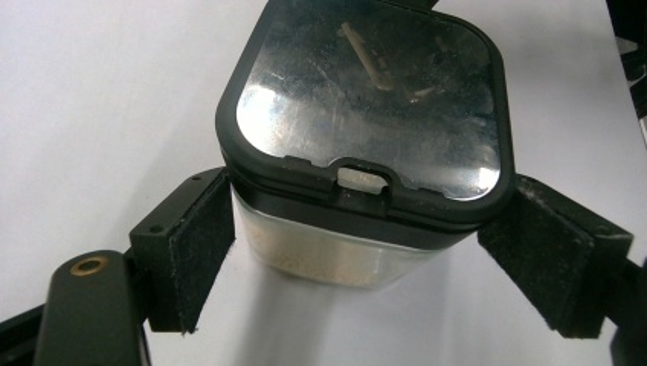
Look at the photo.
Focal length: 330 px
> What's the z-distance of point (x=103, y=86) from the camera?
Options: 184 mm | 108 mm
184 mm
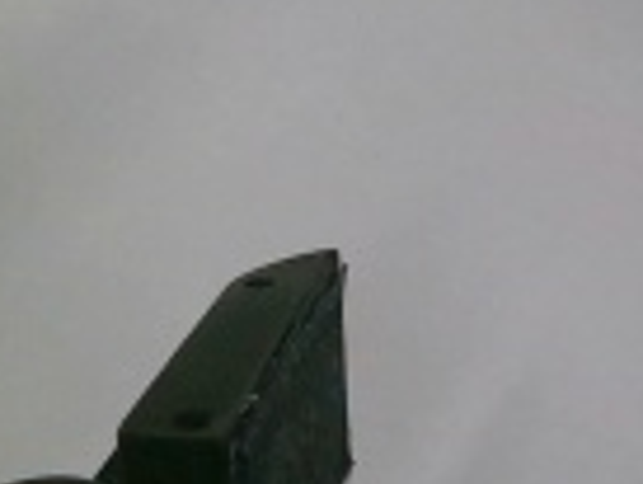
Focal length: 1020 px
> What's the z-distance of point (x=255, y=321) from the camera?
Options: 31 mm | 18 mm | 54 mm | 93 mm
93 mm
